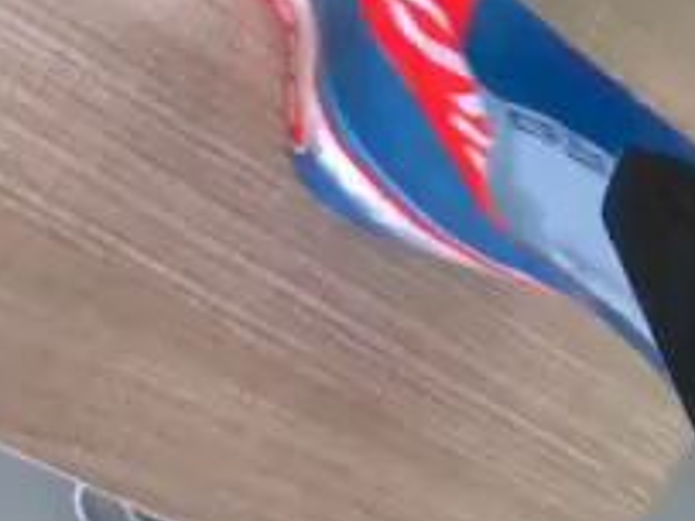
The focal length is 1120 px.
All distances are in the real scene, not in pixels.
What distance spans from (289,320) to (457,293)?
0.180 feet

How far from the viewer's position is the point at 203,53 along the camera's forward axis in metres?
0.302

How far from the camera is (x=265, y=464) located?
346 millimetres

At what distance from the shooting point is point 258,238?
32.5 centimetres

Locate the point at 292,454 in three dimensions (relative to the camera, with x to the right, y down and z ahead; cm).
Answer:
(-1.8, 5.9, 34.9)

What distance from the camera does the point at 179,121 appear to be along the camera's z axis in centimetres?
30.3

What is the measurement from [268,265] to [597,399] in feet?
0.432

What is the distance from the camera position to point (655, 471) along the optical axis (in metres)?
0.417

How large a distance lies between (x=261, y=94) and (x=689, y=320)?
0.206 meters

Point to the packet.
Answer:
(484, 152)

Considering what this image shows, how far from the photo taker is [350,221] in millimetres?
331

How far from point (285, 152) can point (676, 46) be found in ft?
0.427

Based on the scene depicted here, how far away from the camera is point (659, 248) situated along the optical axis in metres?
0.128

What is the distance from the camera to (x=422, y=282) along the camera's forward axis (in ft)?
1.163

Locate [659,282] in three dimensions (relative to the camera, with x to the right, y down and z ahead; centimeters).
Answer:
(3.1, 0.2, 12.8)
